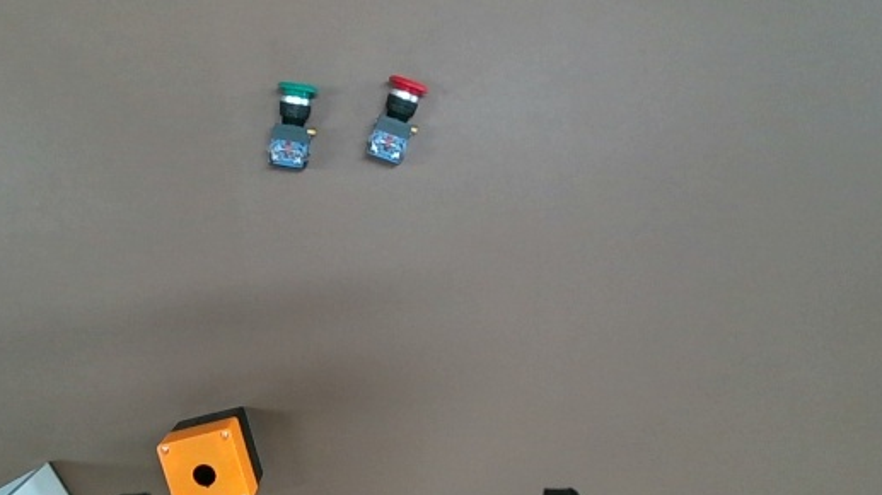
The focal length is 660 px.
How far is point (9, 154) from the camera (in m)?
0.643
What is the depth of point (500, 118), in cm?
64.1
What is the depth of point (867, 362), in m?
0.670
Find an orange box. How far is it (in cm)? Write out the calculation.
Location: (208, 456)
Endpoints: (166, 477), (254, 452)
Apparent span = sqrt((254 - 166)^2 + (477 - 452)^2) = 91 px
Actual span ≈ 8.4 cm
Depth = focal length * actual span / apparent span = 660 * 8.4 / 91 = 60.9 cm
